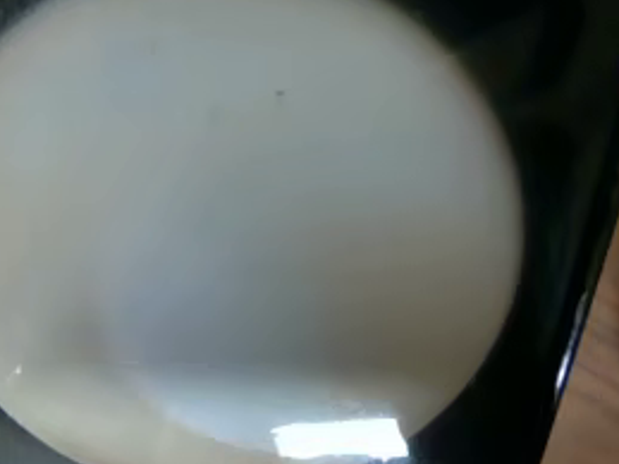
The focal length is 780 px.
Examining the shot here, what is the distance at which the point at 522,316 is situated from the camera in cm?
8.0

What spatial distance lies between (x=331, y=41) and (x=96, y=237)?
1.10 inches

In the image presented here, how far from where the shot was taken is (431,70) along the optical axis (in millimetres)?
70

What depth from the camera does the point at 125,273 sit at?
73mm

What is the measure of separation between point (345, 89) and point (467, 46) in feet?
0.04

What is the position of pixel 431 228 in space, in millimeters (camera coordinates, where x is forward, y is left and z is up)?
(76, -11, 0)

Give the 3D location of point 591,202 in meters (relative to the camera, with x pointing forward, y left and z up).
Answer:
(0.076, -0.026, 0.003)

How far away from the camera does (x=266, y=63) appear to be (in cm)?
6.9

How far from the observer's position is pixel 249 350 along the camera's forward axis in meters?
0.08

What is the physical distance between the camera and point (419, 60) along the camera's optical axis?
7.0cm

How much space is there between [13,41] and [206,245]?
0.083ft

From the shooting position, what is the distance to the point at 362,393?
8.1 centimetres

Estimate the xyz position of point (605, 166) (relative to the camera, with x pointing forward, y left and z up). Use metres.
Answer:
(0.075, -0.027, 0.006)

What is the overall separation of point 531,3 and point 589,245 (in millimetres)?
24

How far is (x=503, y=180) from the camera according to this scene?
0.07 metres

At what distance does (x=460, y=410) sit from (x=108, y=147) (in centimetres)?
4.5

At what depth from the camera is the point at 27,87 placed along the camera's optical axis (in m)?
0.07

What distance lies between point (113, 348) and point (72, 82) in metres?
0.03
